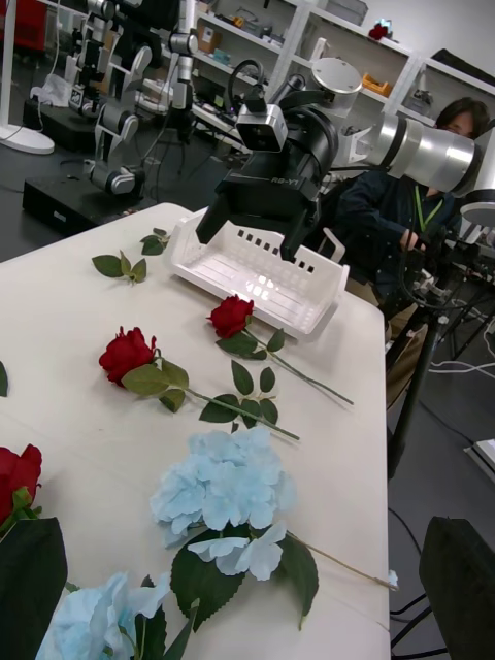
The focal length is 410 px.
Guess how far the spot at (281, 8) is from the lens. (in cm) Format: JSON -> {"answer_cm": 535}
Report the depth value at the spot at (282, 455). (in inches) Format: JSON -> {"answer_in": 23}
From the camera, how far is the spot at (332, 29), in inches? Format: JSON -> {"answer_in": 208}
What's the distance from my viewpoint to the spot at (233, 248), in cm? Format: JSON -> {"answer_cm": 106}
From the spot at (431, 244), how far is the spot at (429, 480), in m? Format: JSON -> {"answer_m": 1.23}
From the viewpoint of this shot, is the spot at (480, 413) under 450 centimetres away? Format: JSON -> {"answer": true}
